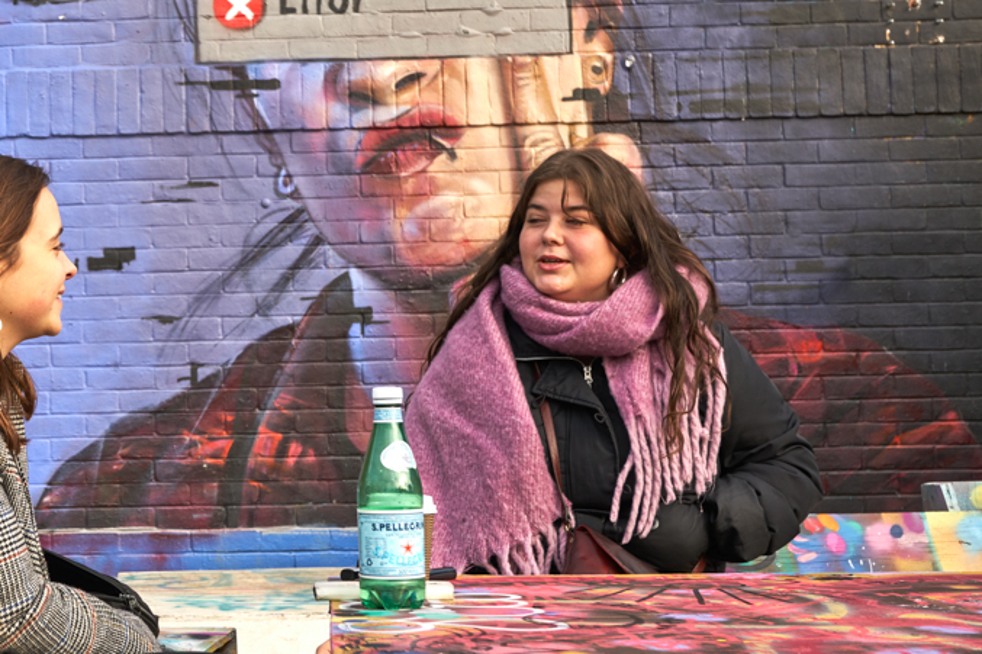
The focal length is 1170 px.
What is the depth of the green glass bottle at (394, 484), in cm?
189.4
